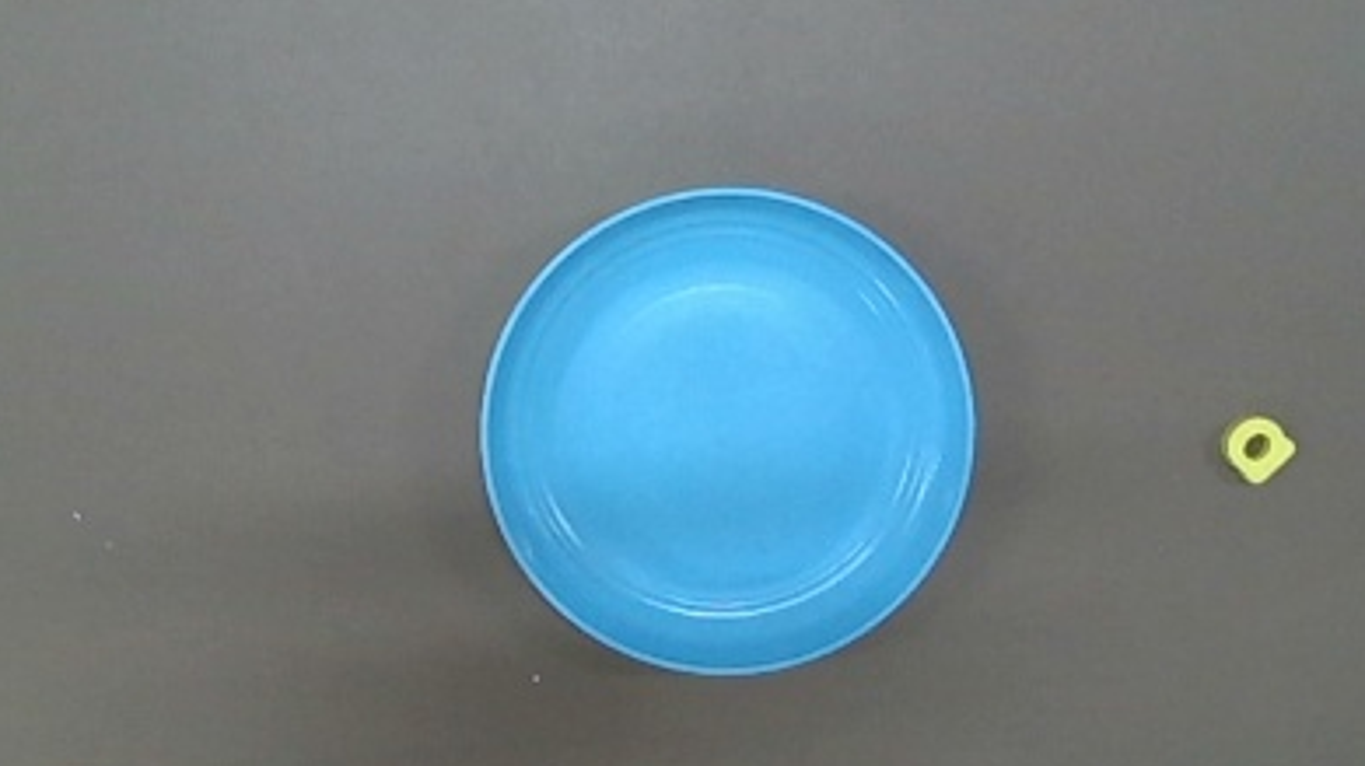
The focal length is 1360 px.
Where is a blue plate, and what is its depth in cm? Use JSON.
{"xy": [726, 407], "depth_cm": 55.8}
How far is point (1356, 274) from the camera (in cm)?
56.0
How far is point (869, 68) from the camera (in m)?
0.553
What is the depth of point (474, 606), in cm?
57.2
